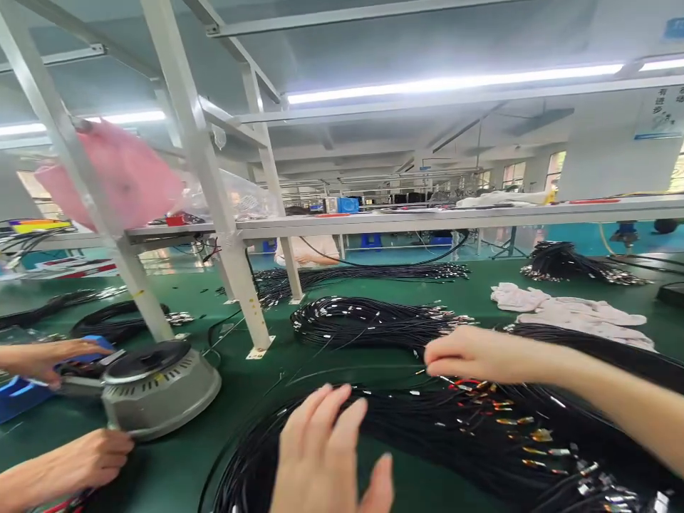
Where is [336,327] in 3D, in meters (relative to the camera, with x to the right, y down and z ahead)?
(-0.014, 0.243, 0.587)

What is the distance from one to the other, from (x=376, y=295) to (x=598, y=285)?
2.832 feet

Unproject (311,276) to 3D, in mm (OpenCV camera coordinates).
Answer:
(-147, 126, 1090)

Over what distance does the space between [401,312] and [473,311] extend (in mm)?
227

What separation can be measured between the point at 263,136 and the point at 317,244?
89.2 cm

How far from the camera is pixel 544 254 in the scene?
1.00 m

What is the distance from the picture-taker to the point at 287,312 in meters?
0.79

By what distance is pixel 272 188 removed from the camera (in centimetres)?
71.2

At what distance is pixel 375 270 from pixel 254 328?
2.156 feet

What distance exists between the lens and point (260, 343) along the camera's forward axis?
60.2 cm

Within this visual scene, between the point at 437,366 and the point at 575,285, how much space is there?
0.99 metres

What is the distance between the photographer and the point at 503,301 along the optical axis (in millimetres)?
709

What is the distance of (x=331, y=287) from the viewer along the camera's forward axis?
3.149 feet

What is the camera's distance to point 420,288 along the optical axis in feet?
2.95

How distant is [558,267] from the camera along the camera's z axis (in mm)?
917

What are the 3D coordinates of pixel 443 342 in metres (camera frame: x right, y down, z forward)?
(0.111, 0.124, 0.241)

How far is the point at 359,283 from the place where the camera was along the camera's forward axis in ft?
3.23
